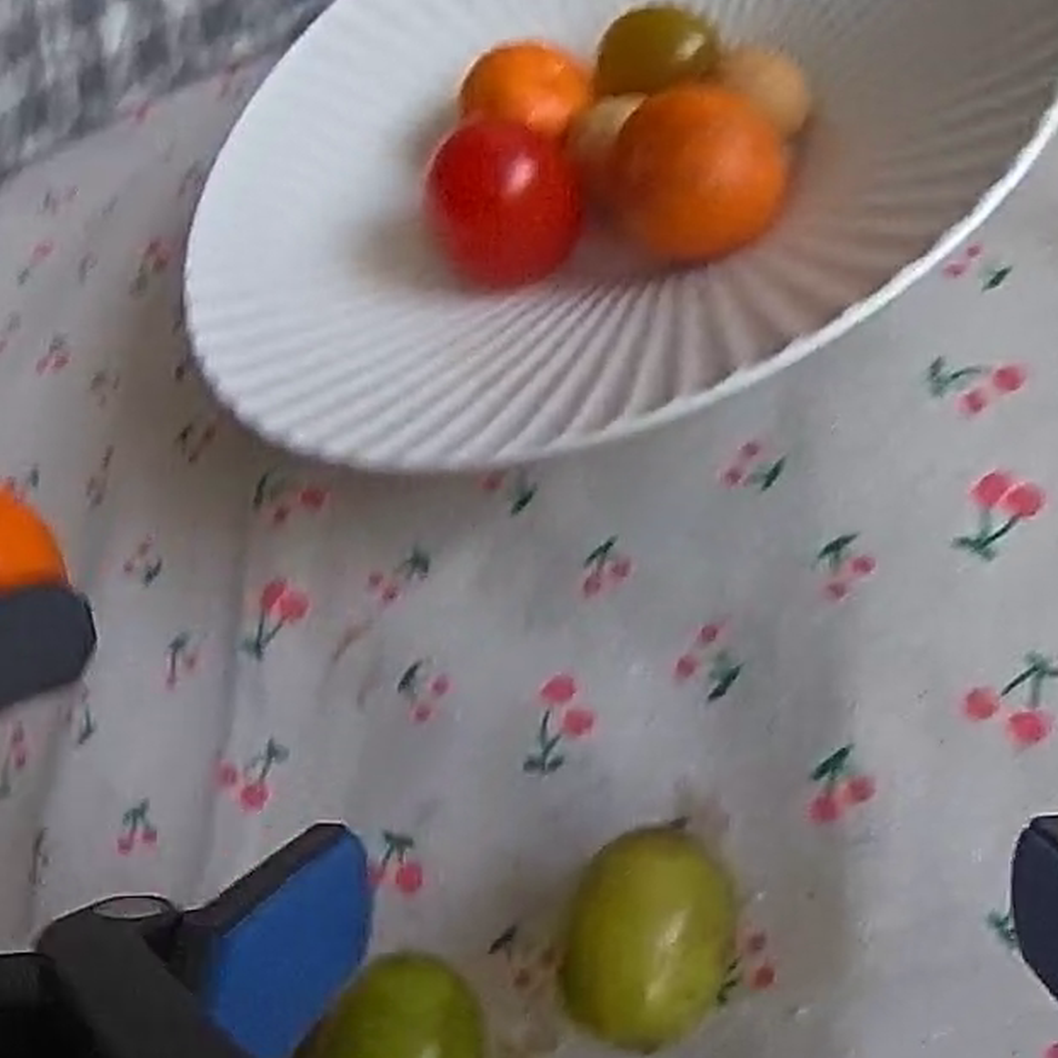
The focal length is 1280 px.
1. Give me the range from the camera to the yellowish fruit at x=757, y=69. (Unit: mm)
That's 267 mm.
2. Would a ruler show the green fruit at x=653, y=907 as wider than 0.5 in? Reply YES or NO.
YES
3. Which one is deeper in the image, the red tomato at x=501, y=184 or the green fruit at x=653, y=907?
I think the red tomato.
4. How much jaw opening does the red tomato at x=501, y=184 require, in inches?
Maybe 1.3 in.
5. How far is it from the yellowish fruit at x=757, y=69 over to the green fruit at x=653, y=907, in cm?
Somewhere around 17.9 cm.
